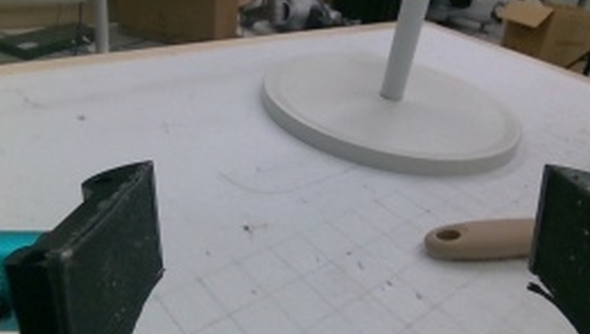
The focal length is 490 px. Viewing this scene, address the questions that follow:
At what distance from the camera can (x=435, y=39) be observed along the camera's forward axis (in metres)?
0.628

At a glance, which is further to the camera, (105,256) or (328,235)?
(328,235)

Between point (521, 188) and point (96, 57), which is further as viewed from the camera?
point (96, 57)

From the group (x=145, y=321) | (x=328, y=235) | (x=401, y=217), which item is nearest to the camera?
(x=145, y=321)

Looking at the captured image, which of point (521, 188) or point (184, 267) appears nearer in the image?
point (184, 267)

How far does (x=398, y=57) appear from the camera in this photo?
378 mm

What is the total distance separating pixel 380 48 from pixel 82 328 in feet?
1.738

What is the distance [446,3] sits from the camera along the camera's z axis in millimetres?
3536

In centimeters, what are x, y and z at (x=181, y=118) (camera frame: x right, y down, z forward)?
(-8.0, -3.4, 34.8)

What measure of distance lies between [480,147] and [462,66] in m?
0.229

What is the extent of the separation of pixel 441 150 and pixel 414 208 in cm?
6.4

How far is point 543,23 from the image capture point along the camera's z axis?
8.653ft

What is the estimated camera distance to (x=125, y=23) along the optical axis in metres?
2.448

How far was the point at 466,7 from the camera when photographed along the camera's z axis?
373.7 centimetres

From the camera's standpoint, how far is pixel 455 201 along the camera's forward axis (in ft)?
0.977

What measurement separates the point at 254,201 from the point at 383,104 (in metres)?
0.163

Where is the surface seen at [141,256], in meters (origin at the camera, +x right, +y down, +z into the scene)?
(-0.028, 0.016, 0.089)

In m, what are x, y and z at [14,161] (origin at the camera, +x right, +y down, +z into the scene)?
(-0.158, -0.003, 0.277)

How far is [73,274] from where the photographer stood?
6.6 cm

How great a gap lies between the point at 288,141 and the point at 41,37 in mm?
2190

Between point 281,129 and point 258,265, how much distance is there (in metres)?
0.143

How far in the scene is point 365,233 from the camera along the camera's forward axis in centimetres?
26.0

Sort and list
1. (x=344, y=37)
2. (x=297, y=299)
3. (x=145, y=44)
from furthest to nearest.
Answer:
(x=145, y=44)
(x=344, y=37)
(x=297, y=299)
